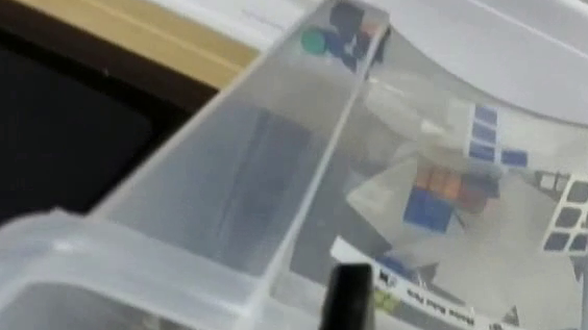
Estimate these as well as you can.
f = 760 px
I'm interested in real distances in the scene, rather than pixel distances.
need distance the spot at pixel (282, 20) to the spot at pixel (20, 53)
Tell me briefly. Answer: roughly 0.191 m
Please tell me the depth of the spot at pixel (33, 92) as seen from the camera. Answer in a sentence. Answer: It's about 0.549 m away.
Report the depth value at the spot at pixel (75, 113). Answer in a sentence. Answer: The camera is 0.545 m from the spot at pixel (75, 113).
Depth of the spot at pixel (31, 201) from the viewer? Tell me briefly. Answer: Looks like 0.482 m.
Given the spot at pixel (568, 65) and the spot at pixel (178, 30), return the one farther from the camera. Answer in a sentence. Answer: That's the spot at pixel (568, 65).
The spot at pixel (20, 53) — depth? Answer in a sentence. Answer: It's about 0.572 m away.
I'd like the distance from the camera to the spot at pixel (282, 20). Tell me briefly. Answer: About 0.639 m from the camera.
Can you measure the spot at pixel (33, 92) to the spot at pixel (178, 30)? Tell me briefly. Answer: Around 0.107 m, point to point.
